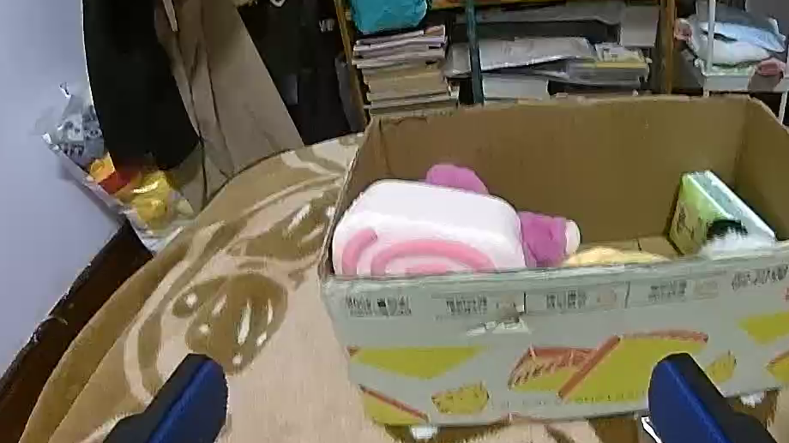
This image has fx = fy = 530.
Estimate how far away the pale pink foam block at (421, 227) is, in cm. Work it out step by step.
Real size: about 7.6 cm
Endpoints: (336, 227), (520, 227)
Apparent size = 520 - 336 = 184 px
Distance = focal length * real size / apparent size = 530 * 7.6 / 184 = 21.9 cm
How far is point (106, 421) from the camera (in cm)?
29.1
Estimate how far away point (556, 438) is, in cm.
25.0
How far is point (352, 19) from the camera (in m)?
1.03
